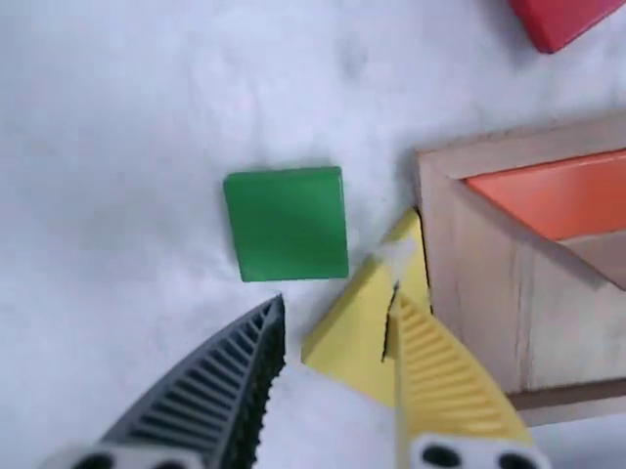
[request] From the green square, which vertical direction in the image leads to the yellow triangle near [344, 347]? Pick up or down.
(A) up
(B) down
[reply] B
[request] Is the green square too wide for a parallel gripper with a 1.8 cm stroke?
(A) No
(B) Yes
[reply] B
